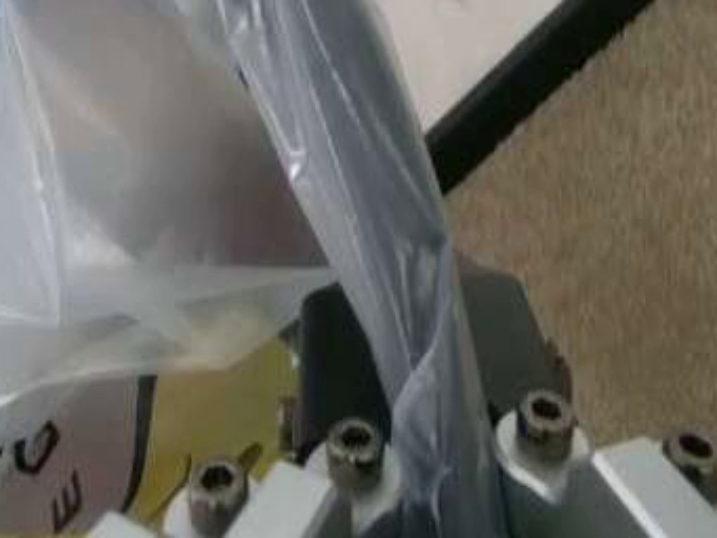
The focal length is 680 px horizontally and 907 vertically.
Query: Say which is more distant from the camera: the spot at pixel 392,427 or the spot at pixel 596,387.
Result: spot at pixel 596,387
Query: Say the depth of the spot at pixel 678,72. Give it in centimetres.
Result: 48.4
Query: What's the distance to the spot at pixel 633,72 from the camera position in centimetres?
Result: 50.3
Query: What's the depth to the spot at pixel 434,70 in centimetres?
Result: 51.1
